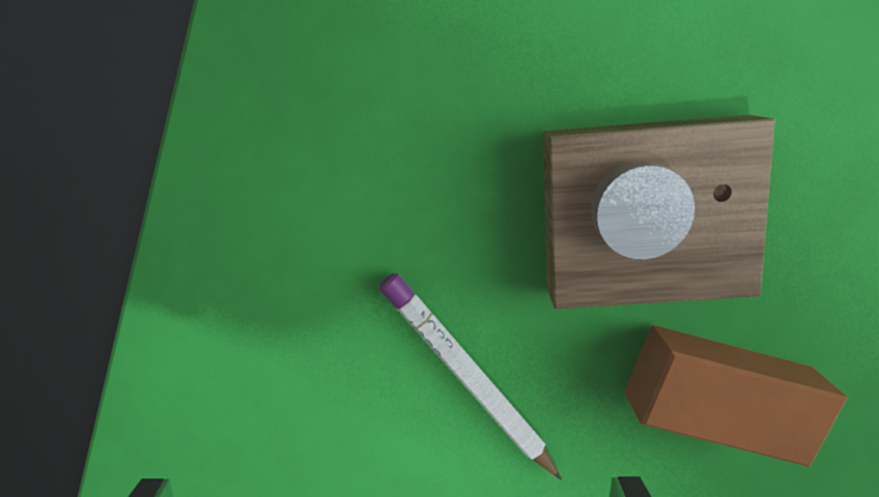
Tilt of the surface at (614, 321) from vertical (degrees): 90 degrees
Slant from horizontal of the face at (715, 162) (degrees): 0 degrees
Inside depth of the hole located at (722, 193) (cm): 0.4 cm
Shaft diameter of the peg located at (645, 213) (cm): 2.8 cm
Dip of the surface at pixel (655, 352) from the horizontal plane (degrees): 90 degrees
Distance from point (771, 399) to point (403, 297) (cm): 12.6 cm
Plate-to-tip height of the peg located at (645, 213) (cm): 1.0 cm
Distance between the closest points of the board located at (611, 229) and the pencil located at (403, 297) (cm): 3.6 cm
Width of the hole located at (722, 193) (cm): 0.6 cm
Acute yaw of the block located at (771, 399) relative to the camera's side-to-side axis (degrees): 15 degrees
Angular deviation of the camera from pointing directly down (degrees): 17 degrees
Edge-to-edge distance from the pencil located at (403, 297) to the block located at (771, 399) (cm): 3.5 cm
